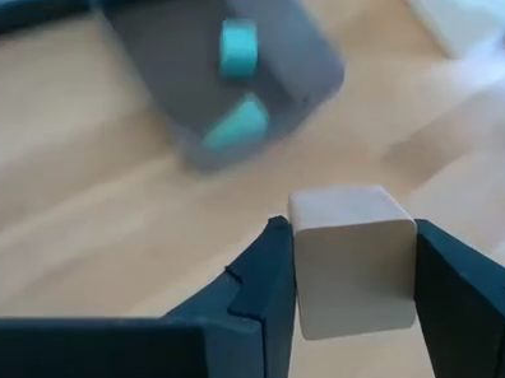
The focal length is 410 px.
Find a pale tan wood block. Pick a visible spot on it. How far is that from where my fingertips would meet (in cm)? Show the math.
Where the fingertips would meet: pixel (350, 245), depth ~ 11.0 cm
Pale tan wood block: pixel (350, 273), depth ~ 10.2 cm
Forward = object depth - fingertip depth = 10.2 - 11.0 = -0.8 cm
Right of the fingertips ~ -0.1 cm
Down from the fingertips ~ 0.5 cm
Total distance = sqrt(forward**2 + right**2 + down**2) = sqrt((-0.8)**2 + (-0.1)**2 + 0.5**2) = 0.9 cm
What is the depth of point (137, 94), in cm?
35.3
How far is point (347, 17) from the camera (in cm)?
45.9
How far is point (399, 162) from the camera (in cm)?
41.0
